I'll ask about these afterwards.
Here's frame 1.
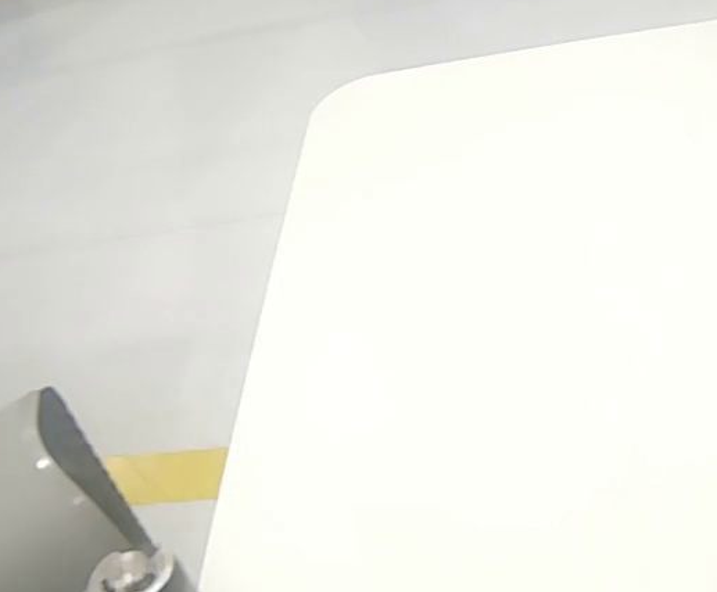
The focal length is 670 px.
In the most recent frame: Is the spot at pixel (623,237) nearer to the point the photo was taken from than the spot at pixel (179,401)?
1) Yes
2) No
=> 1) Yes
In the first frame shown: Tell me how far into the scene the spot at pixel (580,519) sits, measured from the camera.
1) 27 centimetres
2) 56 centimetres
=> 1) 27 centimetres
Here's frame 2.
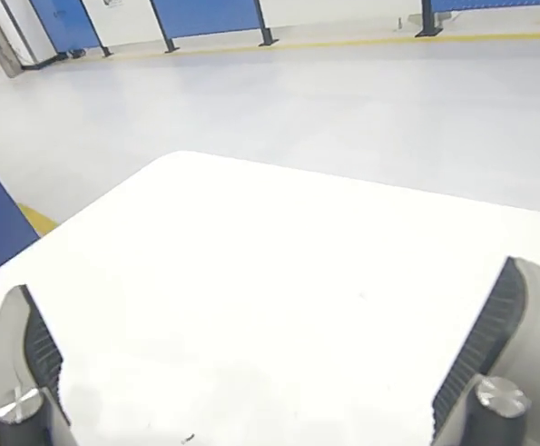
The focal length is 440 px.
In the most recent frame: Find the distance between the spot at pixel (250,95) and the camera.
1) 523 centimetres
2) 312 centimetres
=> 2) 312 centimetres
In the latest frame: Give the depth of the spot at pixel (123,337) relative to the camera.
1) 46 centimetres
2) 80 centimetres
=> 1) 46 centimetres
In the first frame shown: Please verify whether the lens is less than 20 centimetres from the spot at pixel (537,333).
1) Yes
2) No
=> 2) No
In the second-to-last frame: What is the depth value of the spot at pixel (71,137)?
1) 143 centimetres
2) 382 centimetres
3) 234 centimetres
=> 3) 234 centimetres
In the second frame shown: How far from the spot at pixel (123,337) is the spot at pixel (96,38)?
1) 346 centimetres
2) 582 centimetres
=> 2) 582 centimetres
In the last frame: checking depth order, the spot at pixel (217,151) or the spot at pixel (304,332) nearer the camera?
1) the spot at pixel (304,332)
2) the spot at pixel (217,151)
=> 1) the spot at pixel (304,332)
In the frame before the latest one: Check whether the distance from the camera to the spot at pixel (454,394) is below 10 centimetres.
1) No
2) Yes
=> 1) No
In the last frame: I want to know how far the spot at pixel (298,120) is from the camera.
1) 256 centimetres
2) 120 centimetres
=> 1) 256 centimetres
